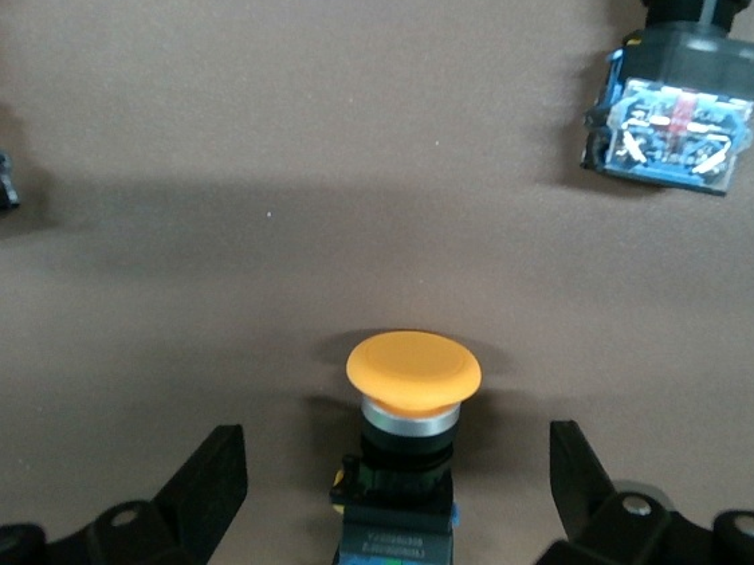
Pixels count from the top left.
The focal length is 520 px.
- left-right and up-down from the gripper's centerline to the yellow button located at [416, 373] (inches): 0.2 right / 1.0 up
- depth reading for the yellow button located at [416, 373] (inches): 5.7
